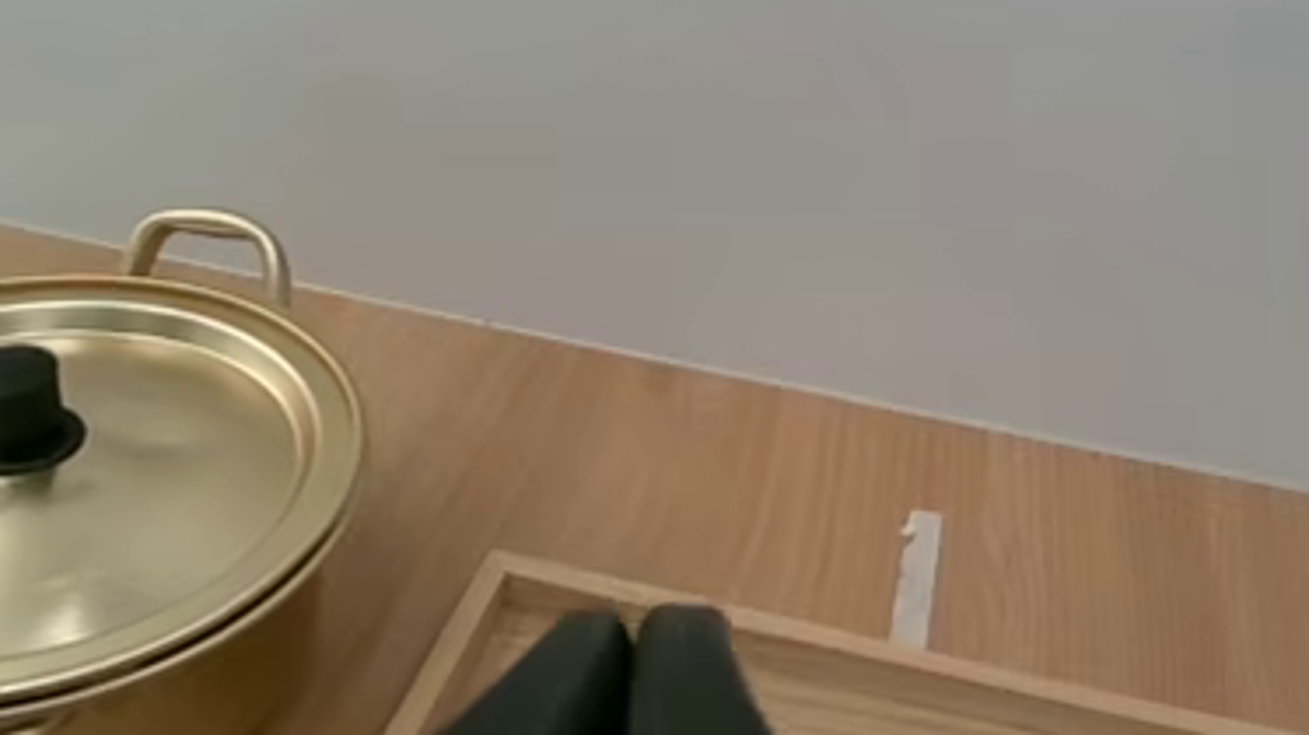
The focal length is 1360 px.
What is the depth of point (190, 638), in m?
0.305
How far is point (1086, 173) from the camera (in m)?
0.473
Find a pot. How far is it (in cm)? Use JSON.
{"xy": [5, 530], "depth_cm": 32.2}
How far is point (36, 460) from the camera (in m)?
0.337
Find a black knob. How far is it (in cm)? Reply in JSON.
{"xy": [12, 393], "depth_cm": 32.7}
